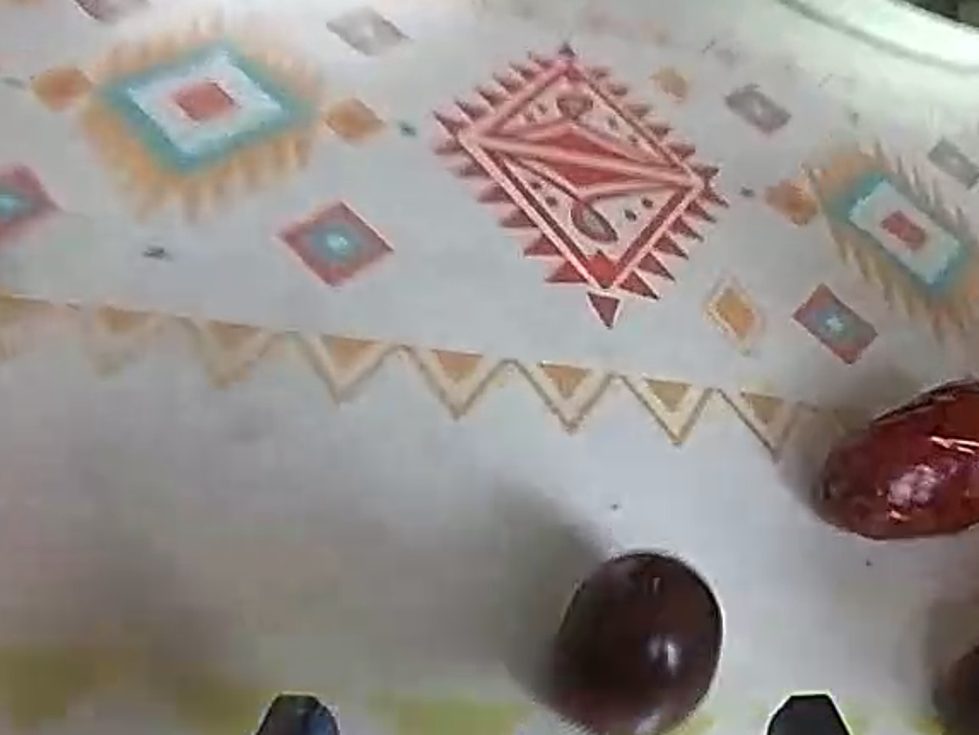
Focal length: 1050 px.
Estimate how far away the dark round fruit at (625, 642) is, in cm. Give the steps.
True size ≈ 2.4 cm
Edge pixels: (563, 611), (712, 685)
Size in the image = √((712 − 563)² + (685 − 611)²) = 166 px
Distance from the camera = focal length × true size ÷ size in the image = 1050 × 2.4 ÷ 166 = 15.2 cm
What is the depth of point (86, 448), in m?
0.162
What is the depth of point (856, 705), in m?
0.172
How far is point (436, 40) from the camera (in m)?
0.269
